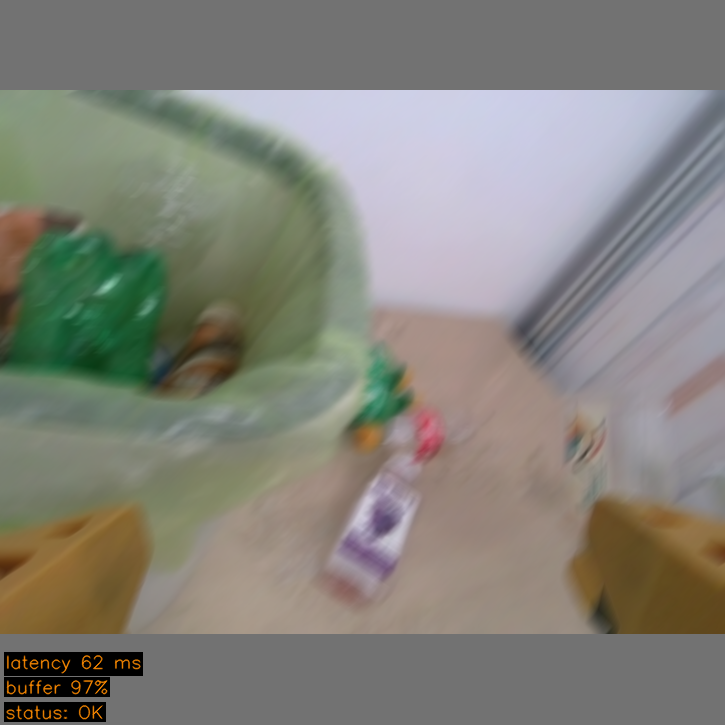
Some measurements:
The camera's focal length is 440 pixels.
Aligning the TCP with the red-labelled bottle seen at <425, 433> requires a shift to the right.
